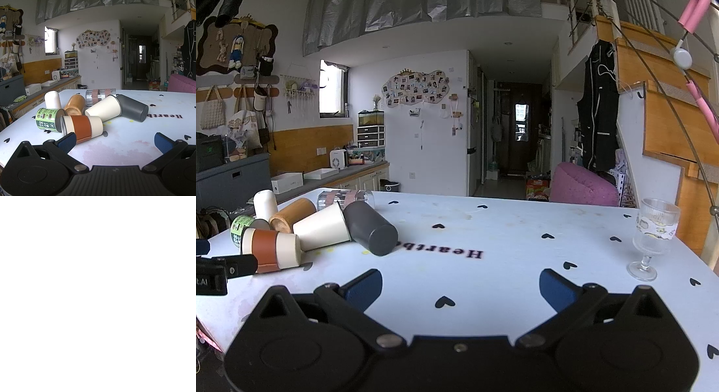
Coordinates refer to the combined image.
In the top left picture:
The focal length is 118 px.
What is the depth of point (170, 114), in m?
0.435
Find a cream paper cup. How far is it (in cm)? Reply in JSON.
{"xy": [104, 108], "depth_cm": 37.6}
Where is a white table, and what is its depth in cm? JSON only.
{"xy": [131, 150], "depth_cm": 27.3}
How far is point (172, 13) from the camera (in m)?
1.345
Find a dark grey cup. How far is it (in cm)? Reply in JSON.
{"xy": [134, 110], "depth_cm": 37.9}
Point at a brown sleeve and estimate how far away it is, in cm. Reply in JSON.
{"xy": [82, 128], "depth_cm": 27.2}
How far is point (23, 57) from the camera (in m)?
1.641
